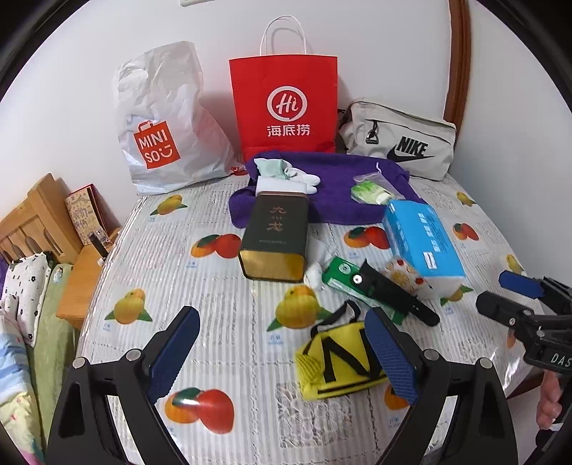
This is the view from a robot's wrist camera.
depth from camera for the surface at (117, 254)
In inches, please. Leave out the unit.
=> 13.1
What's the z-distance of the surface at (448, 367) from the camera (inches)? Leave out the unit.
=> 2.2
What is the direct line distance between the surface at (448, 367) and the surface at (402, 307) (inches)? Leave out the unit.
=> 8.4
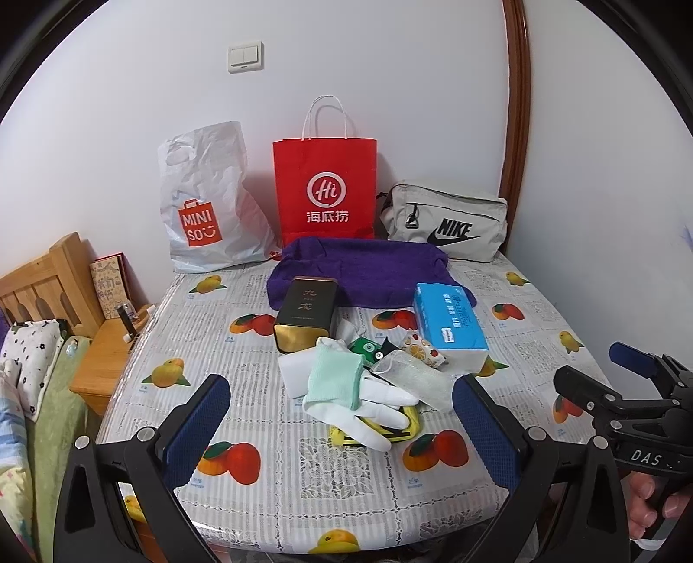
depth from camera for the surface at (140, 155)
In inches, please. Leave out the unit.
=> 19.7
What's the z-distance of the surface at (371, 480) from the camera (inches)? Leave out the unit.
=> 9.5
What is the direct line distance between the surface at (384, 459) and the surface at (140, 155) (inches)? Leave out the unit.
=> 34.8
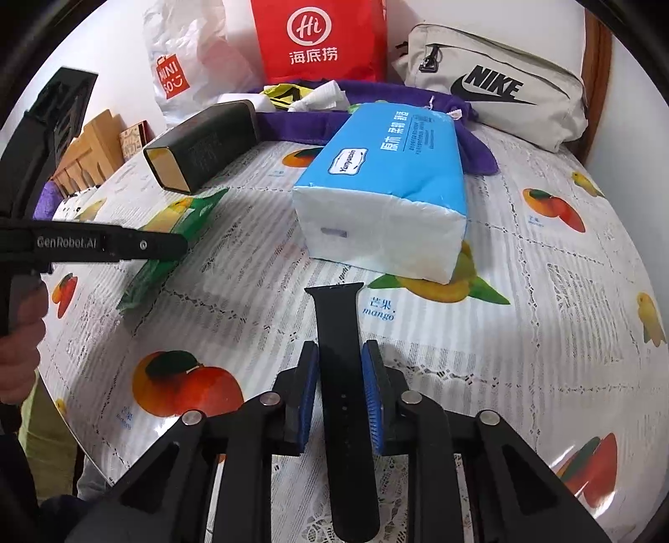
depth from camera for the surface at (186, 298)
In inches, please. Leave out the unit.
=> 5.9
What's the z-distance of the surface at (137, 168) from the camera (inches)? Leave out the unit.
=> 12.3
What is the direct line distance between the surface at (194, 359) and the surface at (309, 483) (inches)? Leave out the unit.
=> 3.6
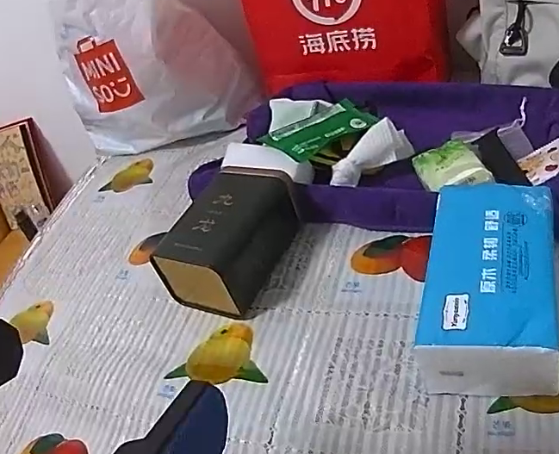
depth from camera for the surface at (186, 243)
In inches, please. Leave out the unit.
=> 16.9
What's the z-distance of the surface at (456, 275) from the camera (inches)? Leave out the unit.
=> 12.8
What is the direct line distance between the surface at (455, 401) and the surface at (186, 243) (inches)? Leave out the unit.
=> 9.4
